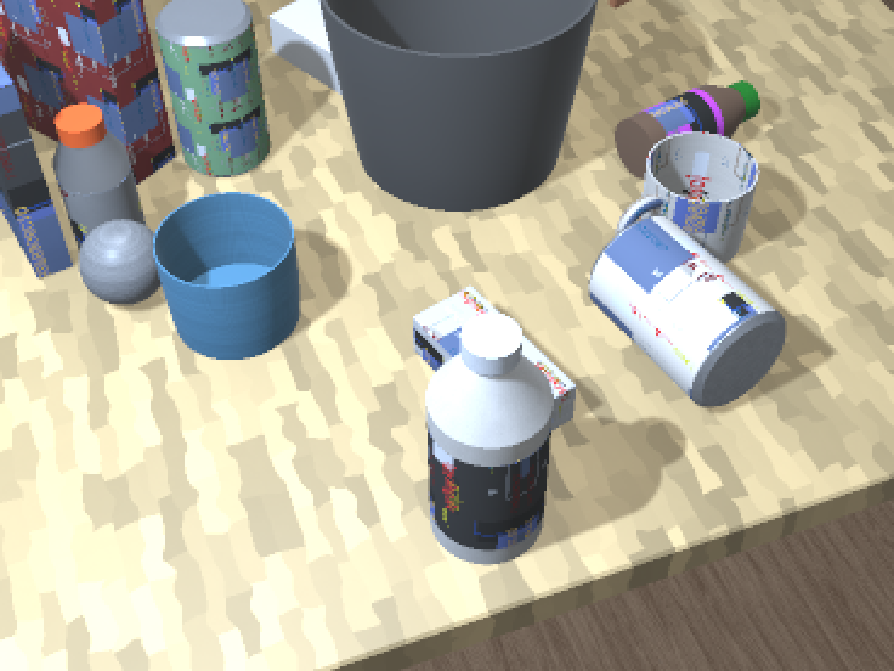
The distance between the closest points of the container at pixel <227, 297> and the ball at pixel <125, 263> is 0.6cm.
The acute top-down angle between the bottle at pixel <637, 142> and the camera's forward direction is 57 deg.
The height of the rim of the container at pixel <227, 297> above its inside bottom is 6.2cm.
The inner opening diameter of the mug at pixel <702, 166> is 7.2cm.
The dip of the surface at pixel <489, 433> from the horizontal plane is 57 deg.
